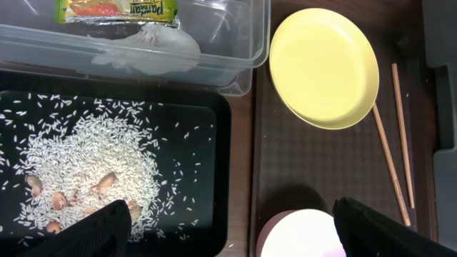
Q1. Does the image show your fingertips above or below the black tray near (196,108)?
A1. Below.

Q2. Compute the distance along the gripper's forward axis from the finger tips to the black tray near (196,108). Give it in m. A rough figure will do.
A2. 0.22 meters.

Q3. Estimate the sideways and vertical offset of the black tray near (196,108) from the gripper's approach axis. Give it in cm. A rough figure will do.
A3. 4 centimeters to the left; 4 centimeters down.

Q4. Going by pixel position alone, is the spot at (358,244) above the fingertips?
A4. No.

